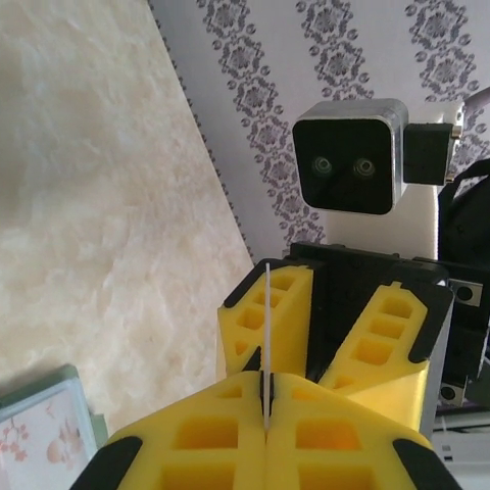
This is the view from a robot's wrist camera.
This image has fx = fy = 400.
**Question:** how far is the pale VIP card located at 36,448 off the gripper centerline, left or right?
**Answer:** left: 13 cm

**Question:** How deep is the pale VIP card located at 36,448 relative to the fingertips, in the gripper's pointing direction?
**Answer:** 8 cm

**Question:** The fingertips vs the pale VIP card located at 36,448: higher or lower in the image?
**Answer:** higher

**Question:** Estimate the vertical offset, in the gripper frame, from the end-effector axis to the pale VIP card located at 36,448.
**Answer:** down: 12 cm

